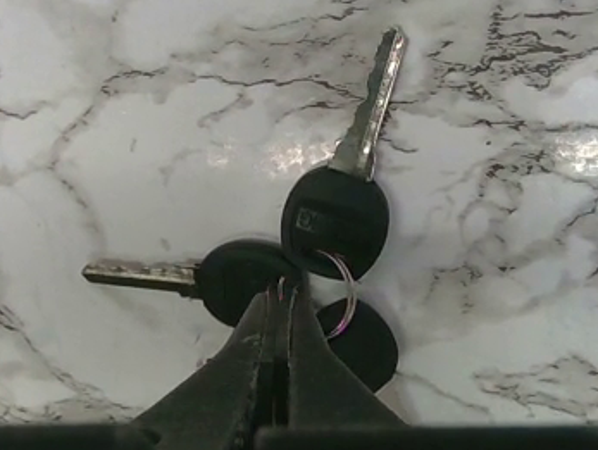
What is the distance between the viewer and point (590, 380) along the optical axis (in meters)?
0.175

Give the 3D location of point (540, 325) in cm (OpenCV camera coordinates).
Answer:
(6.2, 2.6, 17.2)

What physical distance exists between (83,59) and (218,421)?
0.123 meters

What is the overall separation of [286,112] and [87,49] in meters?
0.055

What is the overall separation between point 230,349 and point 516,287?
89 mm

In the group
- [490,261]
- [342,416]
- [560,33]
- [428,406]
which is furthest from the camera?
[428,406]

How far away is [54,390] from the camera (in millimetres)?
224

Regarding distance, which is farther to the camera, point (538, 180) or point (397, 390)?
point (397, 390)

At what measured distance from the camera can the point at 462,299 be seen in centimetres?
17.5

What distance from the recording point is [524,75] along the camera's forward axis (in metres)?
0.150

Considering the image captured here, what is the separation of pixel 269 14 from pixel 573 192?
8.2cm

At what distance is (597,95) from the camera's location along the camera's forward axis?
5.82 inches

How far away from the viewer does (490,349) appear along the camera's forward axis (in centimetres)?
17.9

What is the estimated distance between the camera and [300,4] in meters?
0.156

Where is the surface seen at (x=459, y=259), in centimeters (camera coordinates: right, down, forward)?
(4.1, 0.9, 17.1)

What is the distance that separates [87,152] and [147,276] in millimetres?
39

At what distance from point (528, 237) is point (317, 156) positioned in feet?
0.181

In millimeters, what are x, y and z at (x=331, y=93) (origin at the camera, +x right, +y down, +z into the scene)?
(8, -31, 162)

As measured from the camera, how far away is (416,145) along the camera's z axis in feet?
0.532

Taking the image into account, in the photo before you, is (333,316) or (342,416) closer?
(342,416)

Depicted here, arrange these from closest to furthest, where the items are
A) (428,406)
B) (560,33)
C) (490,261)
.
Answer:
(560,33), (490,261), (428,406)

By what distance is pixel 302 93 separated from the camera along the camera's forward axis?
6.46 inches

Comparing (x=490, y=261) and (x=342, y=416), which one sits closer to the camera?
(x=342, y=416)
